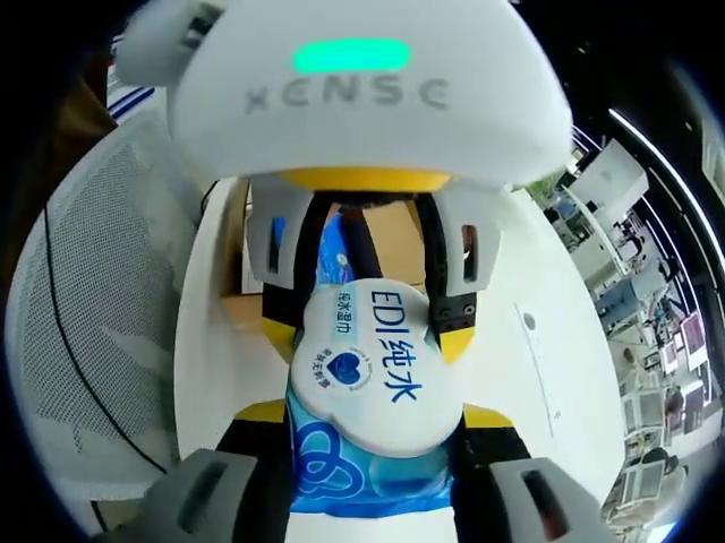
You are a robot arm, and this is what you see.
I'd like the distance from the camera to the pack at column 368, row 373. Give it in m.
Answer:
0.093 meters
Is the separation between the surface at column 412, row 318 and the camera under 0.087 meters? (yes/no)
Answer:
no
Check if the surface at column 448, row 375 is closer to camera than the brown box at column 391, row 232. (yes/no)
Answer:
yes
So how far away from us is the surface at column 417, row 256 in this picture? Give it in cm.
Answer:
36.0 centimeters
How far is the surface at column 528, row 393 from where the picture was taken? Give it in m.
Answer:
0.329 meters
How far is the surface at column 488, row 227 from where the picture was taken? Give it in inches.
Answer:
3.4 inches
